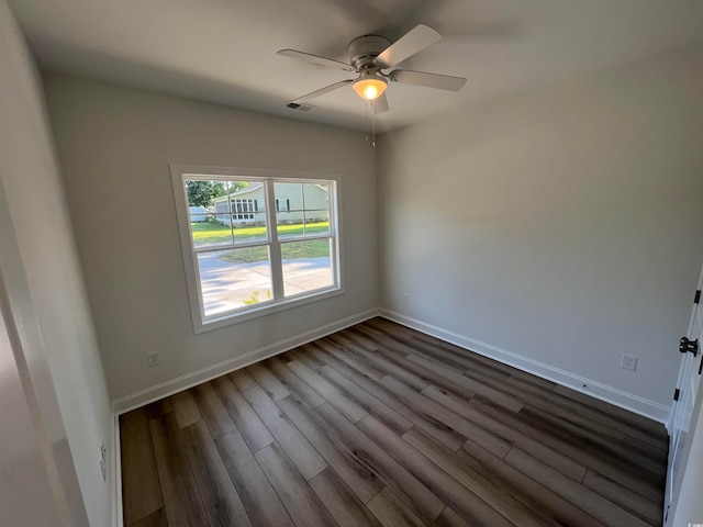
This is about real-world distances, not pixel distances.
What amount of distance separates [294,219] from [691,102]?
314cm

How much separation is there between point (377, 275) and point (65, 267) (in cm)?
319

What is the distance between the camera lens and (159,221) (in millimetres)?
2352

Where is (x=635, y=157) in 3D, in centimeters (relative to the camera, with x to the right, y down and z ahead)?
(195, -73, 200)

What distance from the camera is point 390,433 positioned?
81.0 inches

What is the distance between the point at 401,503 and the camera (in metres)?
1.58

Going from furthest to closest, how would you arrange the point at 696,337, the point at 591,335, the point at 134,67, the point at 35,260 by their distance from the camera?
the point at 591,335 > the point at 134,67 > the point at 696,337 > the point at 35,260

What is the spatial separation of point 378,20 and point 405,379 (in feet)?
8.56

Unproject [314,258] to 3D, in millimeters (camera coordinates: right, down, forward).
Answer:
(-445, -60, 3516)

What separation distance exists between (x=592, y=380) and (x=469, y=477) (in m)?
1.47

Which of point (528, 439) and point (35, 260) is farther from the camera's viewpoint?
point (528, 439)

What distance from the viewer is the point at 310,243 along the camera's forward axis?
11.2 feet

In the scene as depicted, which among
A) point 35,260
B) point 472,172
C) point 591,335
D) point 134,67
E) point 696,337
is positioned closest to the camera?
point 35,260

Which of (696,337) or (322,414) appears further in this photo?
(322,414)

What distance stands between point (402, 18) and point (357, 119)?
1.64 meters

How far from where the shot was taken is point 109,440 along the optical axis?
5.97ft

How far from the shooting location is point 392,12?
1.43m

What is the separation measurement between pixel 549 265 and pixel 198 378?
329cm

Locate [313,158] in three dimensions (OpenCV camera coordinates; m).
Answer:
(-0.42, -1.15, 3.20)

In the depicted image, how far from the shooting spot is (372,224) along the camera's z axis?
389 cm

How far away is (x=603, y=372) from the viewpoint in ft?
7.58

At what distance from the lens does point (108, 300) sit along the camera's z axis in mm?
2191

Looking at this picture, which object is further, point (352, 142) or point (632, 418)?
point (352, 142)
